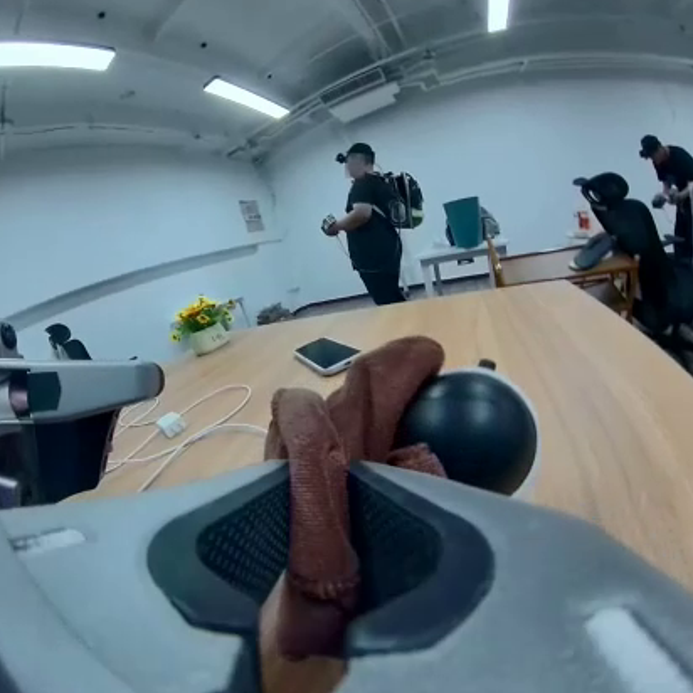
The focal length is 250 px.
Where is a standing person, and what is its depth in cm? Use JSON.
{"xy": [374, 229], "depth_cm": 165.2}
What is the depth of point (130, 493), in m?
0.232
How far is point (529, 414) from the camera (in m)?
0.085
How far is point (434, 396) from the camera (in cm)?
11.2
